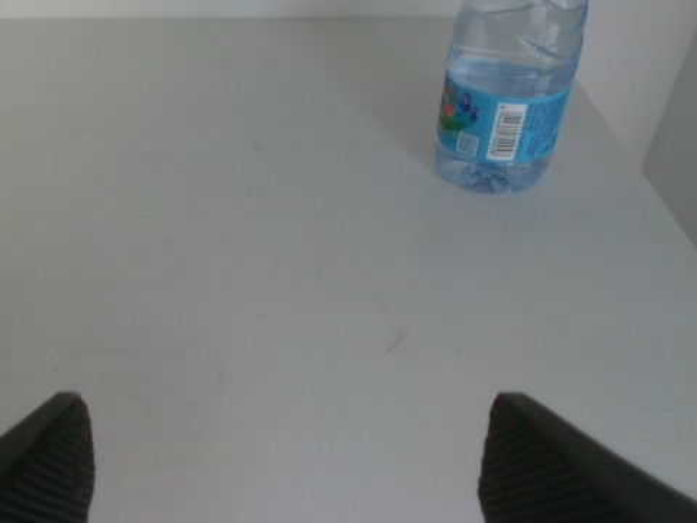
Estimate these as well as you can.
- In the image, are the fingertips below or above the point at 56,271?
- below
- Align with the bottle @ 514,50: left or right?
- right
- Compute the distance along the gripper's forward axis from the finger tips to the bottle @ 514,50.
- 23.4 cm
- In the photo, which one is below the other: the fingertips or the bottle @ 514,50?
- the fingertips
